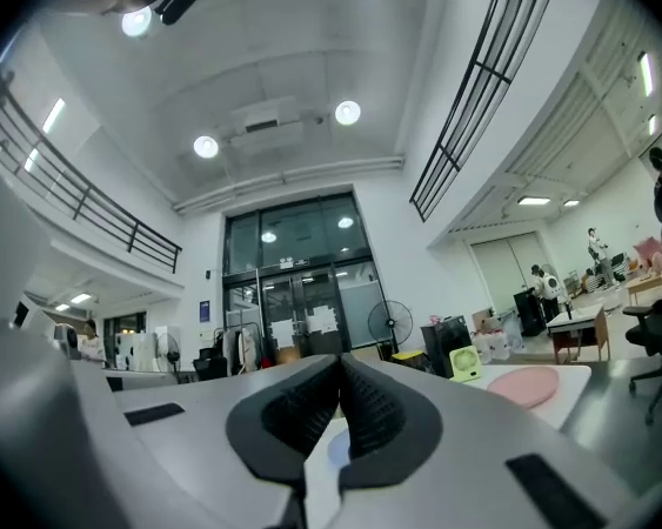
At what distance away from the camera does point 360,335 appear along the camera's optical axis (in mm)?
3690

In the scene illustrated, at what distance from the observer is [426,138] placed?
10.466 ft

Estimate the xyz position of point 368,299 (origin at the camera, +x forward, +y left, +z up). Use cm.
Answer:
(396.0, -85.6, -79.4)

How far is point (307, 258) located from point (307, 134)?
10.717 ft

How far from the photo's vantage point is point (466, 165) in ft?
7.153

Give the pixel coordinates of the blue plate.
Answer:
(334, 448)

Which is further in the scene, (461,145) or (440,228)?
(440,228)

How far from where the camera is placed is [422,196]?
3.915 m

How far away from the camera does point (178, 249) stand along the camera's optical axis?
427.0 cm

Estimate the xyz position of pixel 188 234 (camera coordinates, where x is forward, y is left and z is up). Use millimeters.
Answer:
(4542, 4232, 905)

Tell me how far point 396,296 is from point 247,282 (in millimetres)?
3579

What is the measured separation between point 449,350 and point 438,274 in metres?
1.883

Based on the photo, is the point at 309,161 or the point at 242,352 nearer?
the point at 242,352

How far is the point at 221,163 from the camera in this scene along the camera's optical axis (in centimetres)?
426.3

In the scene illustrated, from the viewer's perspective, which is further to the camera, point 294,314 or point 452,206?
point 294,314

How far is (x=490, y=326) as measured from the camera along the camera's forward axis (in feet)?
9.450

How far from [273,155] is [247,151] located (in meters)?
0.796

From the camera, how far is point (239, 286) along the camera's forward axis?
428.6cm
